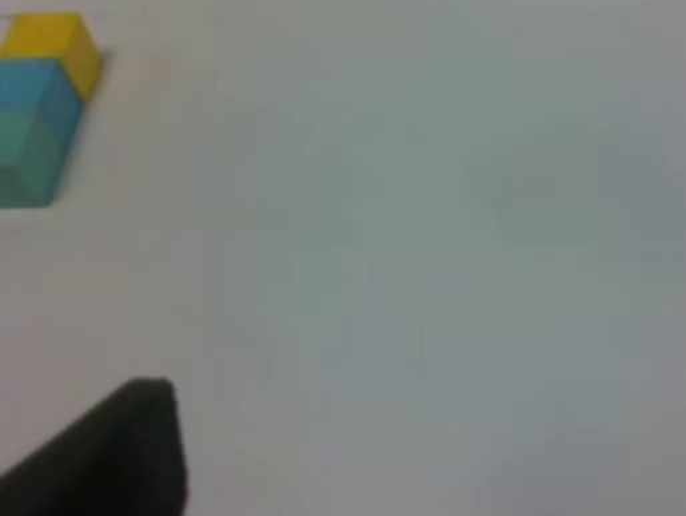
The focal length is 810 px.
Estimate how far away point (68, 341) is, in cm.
39.9
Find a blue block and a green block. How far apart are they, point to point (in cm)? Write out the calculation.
Blue block: pixel (34, 84), depth: about 45.8 cm
Green block: pixel (31, 154), depth: about 43.9 cm
Offset in the image plane: about 4.1 cm
Depth offset = 45.8 - 43.9 = 1.9 cm
Distance = sqrt(offset in the image plane^2 + depth offset^2) = sqrt(4.1^2 + 1.9^2) = 4.5 cm
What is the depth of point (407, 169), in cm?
46.4
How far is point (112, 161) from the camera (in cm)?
47.1
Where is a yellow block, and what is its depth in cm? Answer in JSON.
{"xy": [58, 35], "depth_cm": 48.1}
